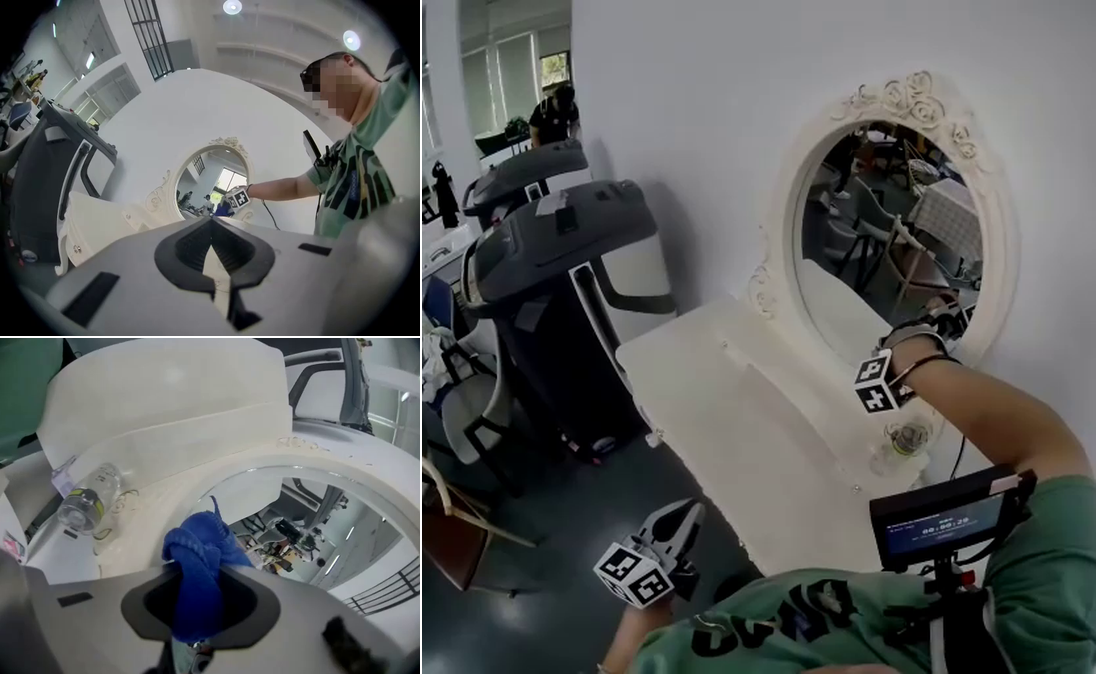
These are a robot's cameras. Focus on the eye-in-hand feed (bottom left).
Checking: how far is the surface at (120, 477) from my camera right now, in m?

Approx. 0.230 metres

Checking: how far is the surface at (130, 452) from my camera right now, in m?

Approx. 0.230 metres

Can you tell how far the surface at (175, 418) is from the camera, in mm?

Approx. 255 millimetres

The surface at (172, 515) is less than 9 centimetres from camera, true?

No

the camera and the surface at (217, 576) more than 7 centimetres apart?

Yes

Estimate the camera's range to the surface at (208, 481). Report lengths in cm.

Approx. 22.6 centimetres

